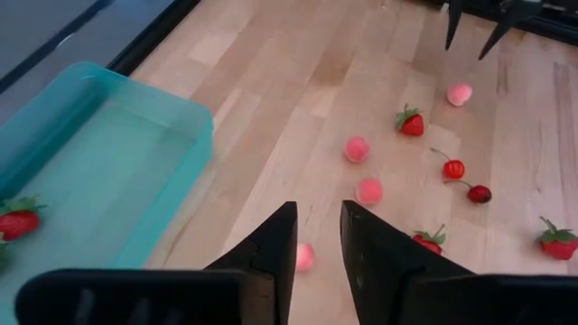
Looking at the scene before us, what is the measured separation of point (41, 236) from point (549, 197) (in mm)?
613

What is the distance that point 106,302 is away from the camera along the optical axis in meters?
0.04

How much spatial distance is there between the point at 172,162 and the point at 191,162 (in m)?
0.06

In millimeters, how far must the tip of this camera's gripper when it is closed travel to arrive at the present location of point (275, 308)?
54

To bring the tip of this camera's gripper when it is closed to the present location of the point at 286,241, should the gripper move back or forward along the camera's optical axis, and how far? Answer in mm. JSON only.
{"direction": "back", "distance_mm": 36}

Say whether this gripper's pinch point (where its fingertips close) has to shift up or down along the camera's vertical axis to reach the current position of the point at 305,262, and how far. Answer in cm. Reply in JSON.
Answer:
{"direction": "down", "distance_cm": 7.9}

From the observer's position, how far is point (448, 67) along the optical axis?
1.600 ft

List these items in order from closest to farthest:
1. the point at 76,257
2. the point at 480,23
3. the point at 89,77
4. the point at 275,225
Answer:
1. the point at 275,225
2. the point at 76,257
3. the point at 89,77
4. the point at 480,23

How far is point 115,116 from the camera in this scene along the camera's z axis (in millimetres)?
384

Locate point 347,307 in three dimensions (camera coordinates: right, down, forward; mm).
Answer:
(57, 146, 300)

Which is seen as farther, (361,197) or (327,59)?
(327,59)

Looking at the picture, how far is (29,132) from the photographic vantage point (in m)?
0.32

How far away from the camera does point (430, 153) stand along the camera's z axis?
40.1 centimetres

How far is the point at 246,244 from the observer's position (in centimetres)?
7.1

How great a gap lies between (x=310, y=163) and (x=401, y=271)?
31.9 cm

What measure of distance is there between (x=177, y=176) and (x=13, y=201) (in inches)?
6.91

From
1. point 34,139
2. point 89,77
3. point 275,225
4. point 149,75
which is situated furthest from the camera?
point 149,75

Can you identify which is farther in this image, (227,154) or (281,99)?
(281,99)

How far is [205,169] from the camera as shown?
1.184ft

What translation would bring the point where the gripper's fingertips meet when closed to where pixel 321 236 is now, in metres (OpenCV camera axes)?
(0.023, 0.062, 0.224)

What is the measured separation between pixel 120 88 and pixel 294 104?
0.742 ft

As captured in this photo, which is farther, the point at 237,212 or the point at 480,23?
the point at 480,23

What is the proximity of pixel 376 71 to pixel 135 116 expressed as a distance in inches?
14.27

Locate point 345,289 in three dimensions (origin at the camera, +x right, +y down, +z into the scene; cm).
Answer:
(5.7, 13.1, 30.8)

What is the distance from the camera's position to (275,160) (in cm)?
37.6

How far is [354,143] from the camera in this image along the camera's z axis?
36.9cm

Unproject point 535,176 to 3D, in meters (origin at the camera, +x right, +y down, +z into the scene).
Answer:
(0.334, 0.014, 0.397)
